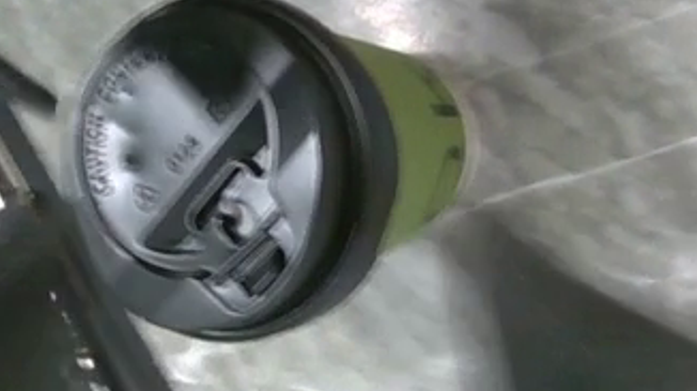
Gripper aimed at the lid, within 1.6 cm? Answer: No.
